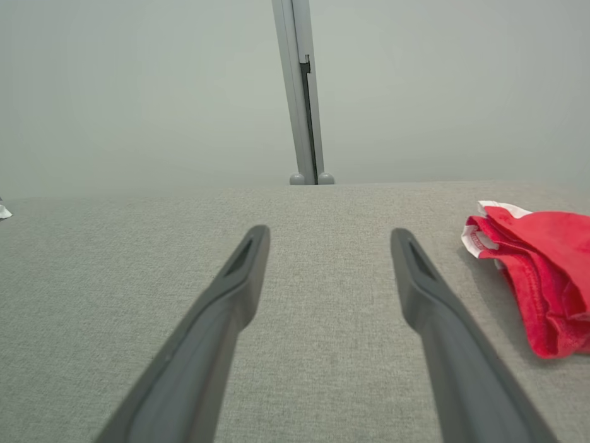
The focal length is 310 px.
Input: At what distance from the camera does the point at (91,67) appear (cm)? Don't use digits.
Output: Seventy-one centimetres
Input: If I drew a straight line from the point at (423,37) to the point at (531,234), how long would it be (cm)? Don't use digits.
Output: Forty-six centimetres
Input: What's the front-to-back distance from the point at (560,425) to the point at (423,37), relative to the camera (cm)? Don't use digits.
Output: Thirty-seven centimetres
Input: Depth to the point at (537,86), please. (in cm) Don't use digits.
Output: Fifty-two centimetres
